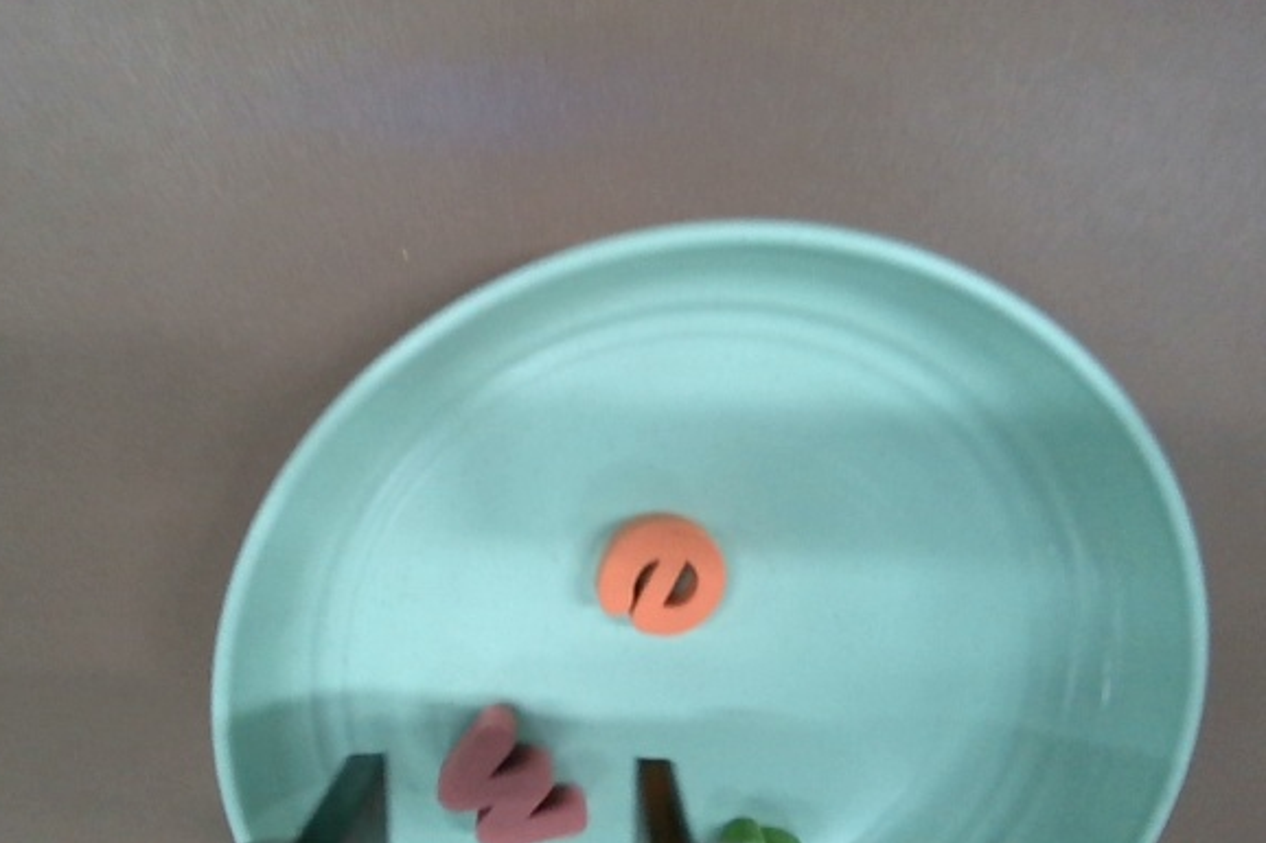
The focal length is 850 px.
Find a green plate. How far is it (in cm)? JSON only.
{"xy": [942, 679], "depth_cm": 18.9}
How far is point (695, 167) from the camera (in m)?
0.164
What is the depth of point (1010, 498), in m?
0.174
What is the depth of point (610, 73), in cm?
15.9
